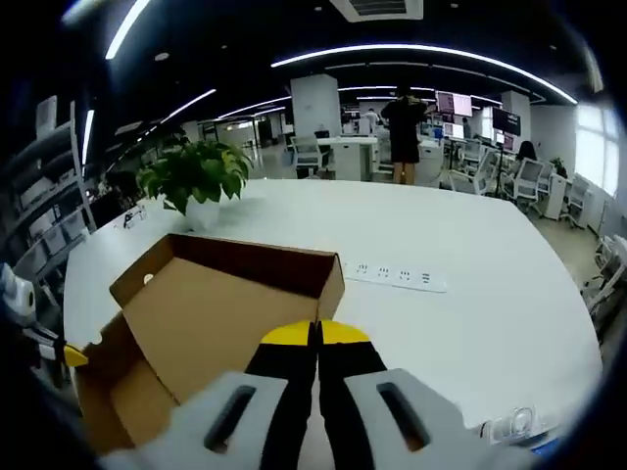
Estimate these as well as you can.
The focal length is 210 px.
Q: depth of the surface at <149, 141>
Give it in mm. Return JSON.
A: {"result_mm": 4384}
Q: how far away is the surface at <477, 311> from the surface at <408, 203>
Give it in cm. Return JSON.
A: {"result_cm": 46.4}
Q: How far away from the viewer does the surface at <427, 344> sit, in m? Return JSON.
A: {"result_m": 0.223}
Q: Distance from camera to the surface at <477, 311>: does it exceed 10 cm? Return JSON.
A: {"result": true}
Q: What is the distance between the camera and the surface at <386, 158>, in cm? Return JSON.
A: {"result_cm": 272.2}
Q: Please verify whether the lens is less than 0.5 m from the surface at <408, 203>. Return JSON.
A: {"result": false}
